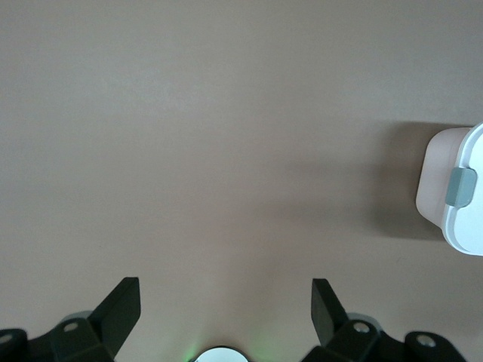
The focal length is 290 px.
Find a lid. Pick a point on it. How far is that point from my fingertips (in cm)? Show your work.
Where the fingertips would meet: pixel (225, 294), depth ≈ 16.4 cm
Lid: pixel (462, 226), depth ≈ 49.6 cm
Forward = object depth - fingertip depth = 49.6 - 16.4 = 33.2 cm
Right of the fingertips ≈ 38.4 cm
Down from the fingertips ≈ 1.0 cm
Straight-line distance = √(forward² + right² + down²) = √(33.2² + 38.4² + 1.0²) = 50.8 cm
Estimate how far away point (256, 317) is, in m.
0.700
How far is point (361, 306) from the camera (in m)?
0.695
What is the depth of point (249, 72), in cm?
58.5
